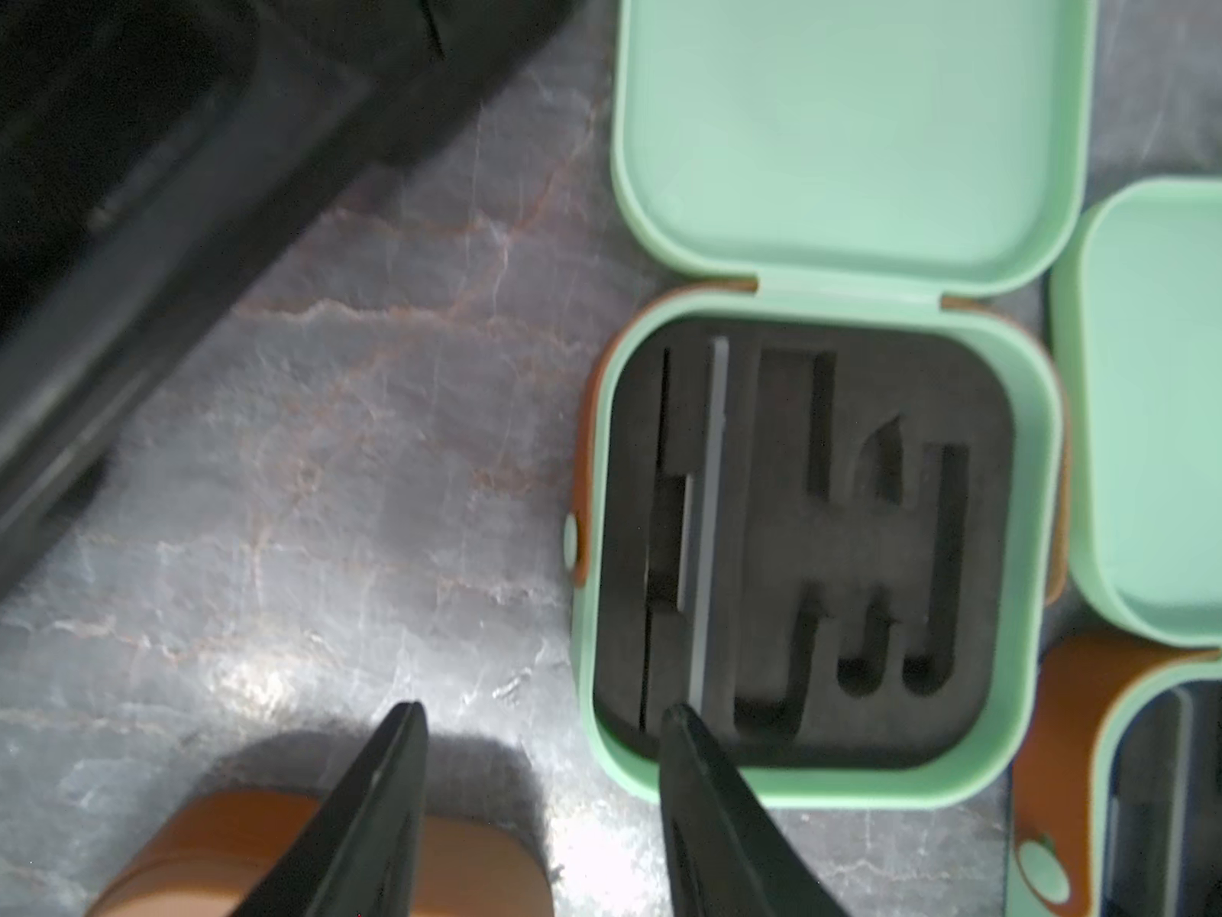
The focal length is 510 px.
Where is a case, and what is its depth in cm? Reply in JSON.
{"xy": [850, 150], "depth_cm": 12.3}
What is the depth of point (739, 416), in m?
0.122
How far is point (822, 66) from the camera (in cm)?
12.2
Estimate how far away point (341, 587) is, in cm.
12.7
